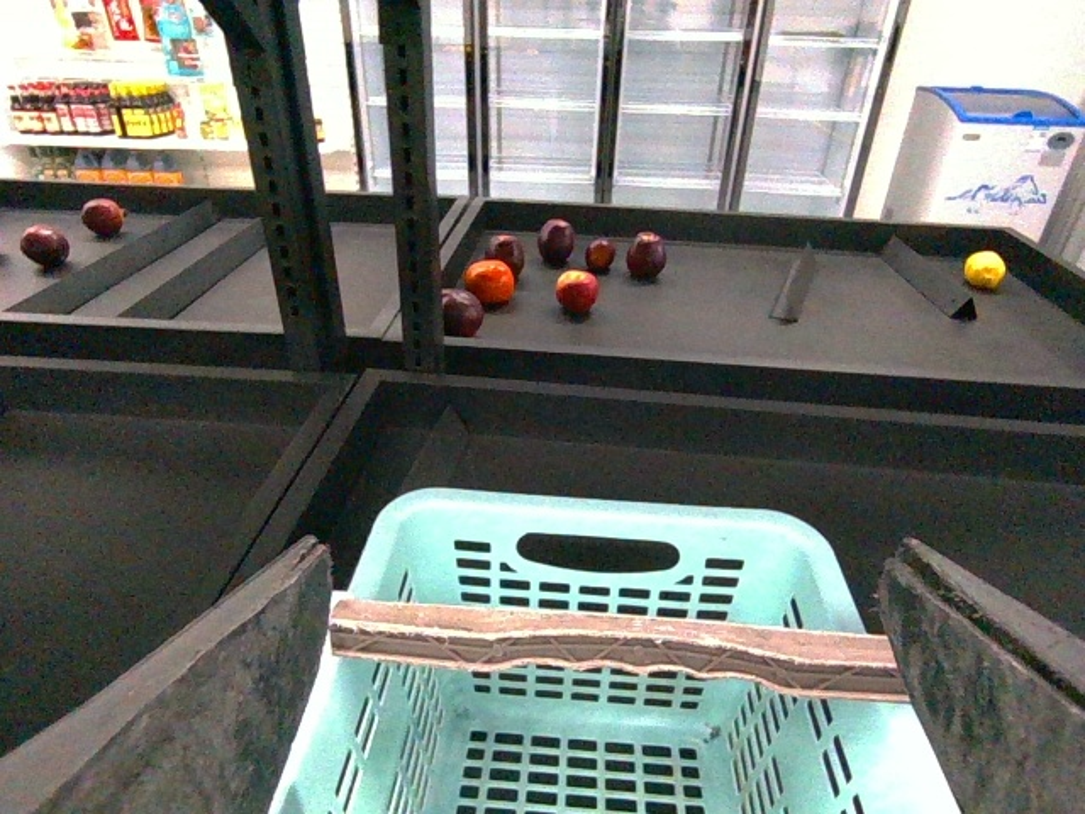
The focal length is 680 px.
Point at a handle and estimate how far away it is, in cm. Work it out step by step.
Position in the image: (611, 645)
Opposite edges: (618, 669), (622, 616)
Size in pixels = √((622 − 618)² + (669 − 616)²) = 53 px
Physical size ≈ 1.8 cm
Distance = focal length × physical size ÷ size in pixels = 680 × 1.8 ÷ 53 = 23.1 cm
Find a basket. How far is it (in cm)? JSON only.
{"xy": [585, 747], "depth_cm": 49.4}
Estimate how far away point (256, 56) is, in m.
0.661
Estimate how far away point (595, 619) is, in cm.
22.2
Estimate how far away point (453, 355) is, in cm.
90.8
